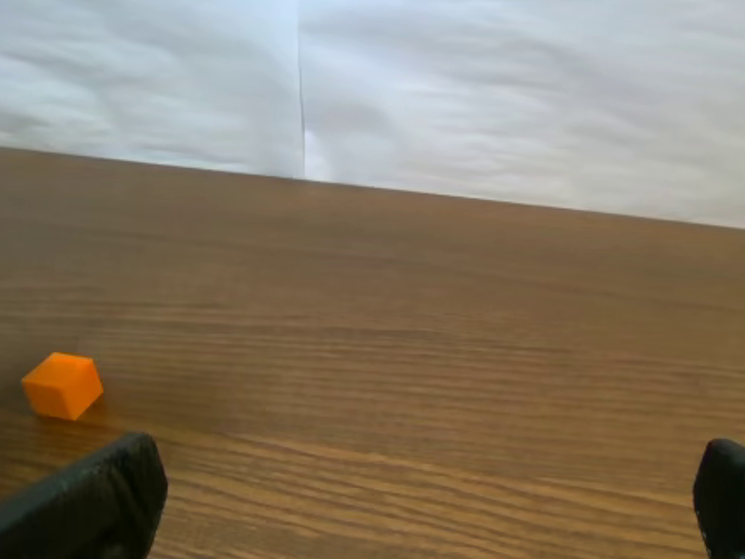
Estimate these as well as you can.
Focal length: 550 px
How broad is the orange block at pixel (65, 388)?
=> roughly 4.3 cm
